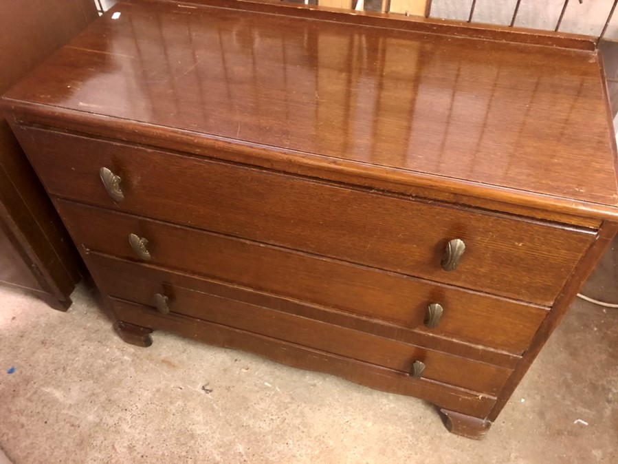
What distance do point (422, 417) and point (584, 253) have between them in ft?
2.23

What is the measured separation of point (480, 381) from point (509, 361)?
103 millimetres

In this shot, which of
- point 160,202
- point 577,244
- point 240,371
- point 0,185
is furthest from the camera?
point 240,371

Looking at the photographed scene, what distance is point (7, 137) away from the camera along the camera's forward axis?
111 cm

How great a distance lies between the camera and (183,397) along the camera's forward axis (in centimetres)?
129

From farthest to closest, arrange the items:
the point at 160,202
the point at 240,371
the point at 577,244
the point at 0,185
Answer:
1. the point at 240,371
2. the point at 0,185
3. the point at 160,202
4. the point at 577,244

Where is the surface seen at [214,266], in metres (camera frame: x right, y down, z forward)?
(-0.19, 0.07, 1.03)

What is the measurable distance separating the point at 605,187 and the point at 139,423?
3.68ft

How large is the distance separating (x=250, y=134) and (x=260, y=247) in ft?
0.78

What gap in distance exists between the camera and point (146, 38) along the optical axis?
0.98m

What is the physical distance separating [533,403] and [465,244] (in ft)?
2.37

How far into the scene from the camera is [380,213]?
79 centimetres

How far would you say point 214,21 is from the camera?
3.40 ft

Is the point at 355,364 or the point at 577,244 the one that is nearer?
the point at 577,244

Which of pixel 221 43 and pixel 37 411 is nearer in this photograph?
pixel 221 43

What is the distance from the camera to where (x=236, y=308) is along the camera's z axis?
113 cm

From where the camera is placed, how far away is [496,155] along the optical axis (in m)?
0.74

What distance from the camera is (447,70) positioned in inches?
35.4

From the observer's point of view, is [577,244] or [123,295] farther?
[123,295]

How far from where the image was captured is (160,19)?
104 cm

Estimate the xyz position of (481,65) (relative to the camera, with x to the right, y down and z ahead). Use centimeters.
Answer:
(31, -30, 91)

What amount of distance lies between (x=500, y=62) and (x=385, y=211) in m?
0.38

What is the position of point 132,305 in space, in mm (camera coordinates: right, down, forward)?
(-440, 182, 1253)
